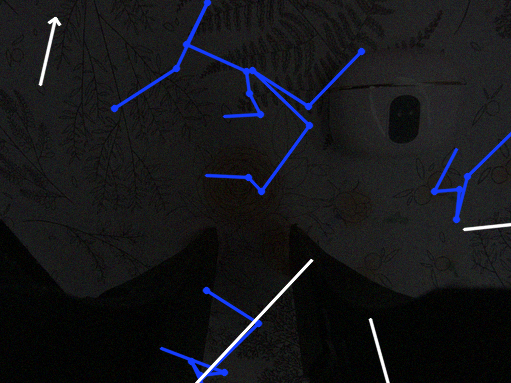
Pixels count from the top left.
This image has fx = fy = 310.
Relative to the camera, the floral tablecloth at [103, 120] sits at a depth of 15.1 centimeters.
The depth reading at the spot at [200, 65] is 14.5 centimeters.
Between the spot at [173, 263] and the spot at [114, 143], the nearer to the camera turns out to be the spot at [173, 263].
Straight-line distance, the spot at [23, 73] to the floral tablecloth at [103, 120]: 4.3 centimeters.
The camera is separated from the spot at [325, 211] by 15.8 centimeters.
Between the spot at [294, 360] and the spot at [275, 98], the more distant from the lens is the spot at [294, 360].
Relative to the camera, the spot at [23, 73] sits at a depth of 14.7 centimeters.
